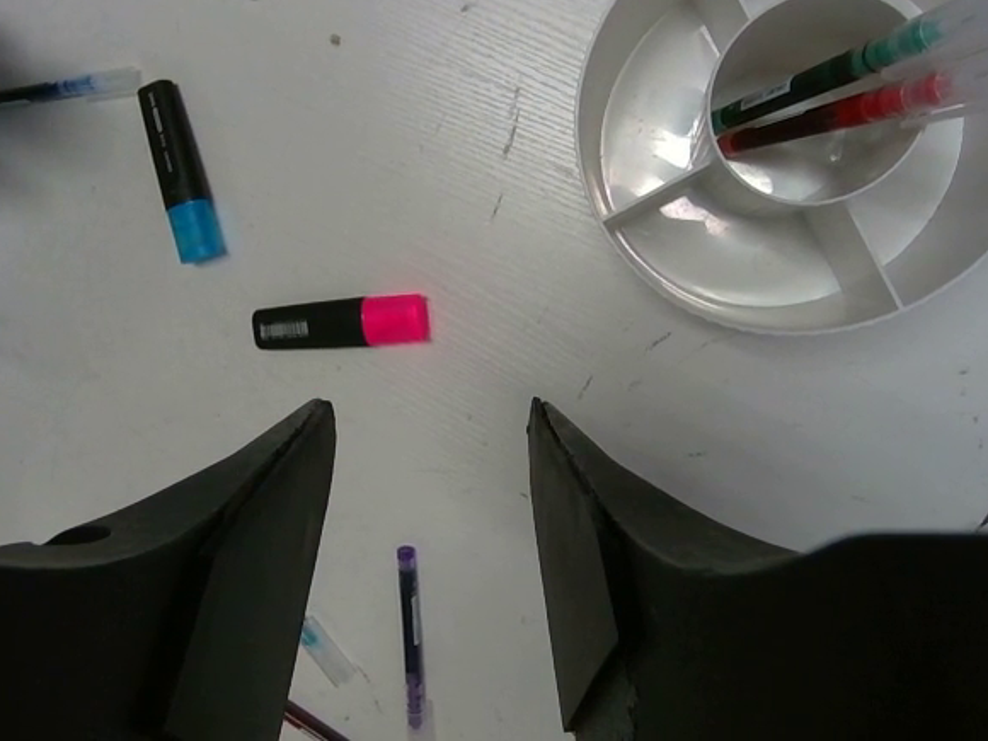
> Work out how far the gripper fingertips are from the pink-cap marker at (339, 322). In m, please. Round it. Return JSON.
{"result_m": 0.23}
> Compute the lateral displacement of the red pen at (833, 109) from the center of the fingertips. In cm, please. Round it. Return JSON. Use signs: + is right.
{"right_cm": 12}
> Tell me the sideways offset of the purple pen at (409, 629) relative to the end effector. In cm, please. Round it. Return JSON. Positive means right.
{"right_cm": -2}
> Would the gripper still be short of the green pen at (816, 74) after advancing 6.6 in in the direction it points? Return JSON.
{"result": false}
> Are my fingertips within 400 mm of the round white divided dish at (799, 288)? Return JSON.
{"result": true}
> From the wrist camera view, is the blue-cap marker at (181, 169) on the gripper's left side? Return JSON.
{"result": true}
